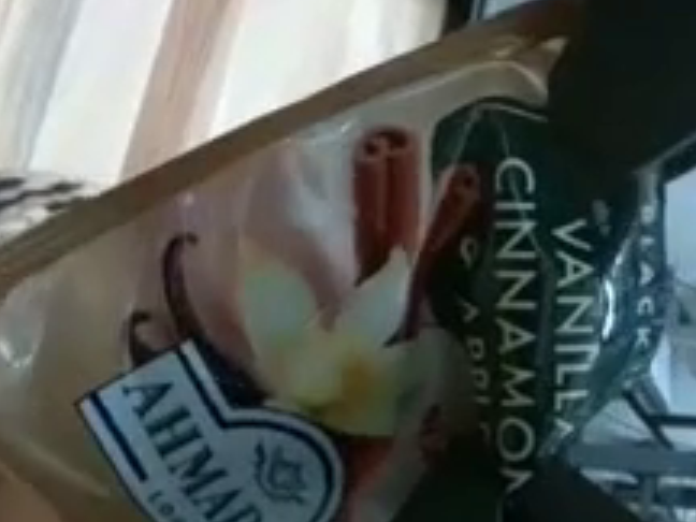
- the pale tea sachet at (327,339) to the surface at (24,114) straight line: 317 millimeters
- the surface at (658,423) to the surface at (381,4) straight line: 2929 millimeters
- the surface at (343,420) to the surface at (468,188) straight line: 26 millimeters
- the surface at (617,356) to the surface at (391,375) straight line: 21 millimeters
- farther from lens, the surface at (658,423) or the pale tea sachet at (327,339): the surface at (658,423)
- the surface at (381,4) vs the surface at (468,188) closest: the surface at (468,188)
